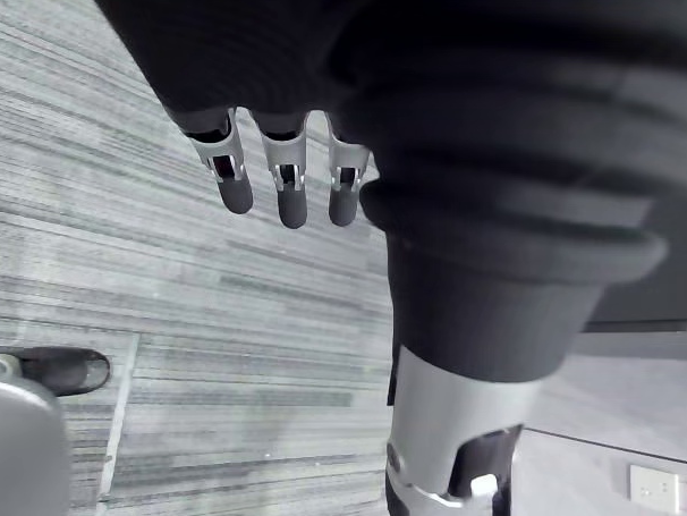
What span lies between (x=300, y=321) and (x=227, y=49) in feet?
2.177

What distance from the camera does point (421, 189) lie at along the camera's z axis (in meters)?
0.061

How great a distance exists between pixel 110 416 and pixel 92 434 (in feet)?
0.098

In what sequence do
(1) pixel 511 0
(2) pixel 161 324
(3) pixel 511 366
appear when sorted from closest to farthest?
(1) pixel 511 0 < (3) pixel 511 366 < (2) pixel 161 324

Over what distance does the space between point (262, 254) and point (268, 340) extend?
0.166 metres

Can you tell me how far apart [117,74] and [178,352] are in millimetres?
452

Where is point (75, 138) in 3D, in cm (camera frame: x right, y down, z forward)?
(-39.2, -17.4, 52.8)

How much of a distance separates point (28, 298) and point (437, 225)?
0.618 meters

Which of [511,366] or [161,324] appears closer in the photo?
[511,366]

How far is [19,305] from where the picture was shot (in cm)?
48.0

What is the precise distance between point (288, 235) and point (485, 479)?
2.130 feet

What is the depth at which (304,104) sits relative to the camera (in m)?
0.080

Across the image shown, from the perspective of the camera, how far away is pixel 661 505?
659 mm

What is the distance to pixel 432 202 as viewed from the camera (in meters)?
0.060

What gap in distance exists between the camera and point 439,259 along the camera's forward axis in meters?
0.063

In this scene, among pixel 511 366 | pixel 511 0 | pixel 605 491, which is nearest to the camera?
pixel 511 0

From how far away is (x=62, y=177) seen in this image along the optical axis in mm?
517

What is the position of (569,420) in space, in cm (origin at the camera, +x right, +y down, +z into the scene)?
(57.7, 41.4, 84.0)

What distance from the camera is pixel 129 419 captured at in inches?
21.06

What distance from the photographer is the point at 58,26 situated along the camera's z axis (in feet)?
1.738

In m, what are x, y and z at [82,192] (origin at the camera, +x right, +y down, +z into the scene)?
(-0.383, -0.096, 0.527)

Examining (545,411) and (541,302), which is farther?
(545,411)

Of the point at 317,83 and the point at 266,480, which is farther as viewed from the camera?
the point at 266,480
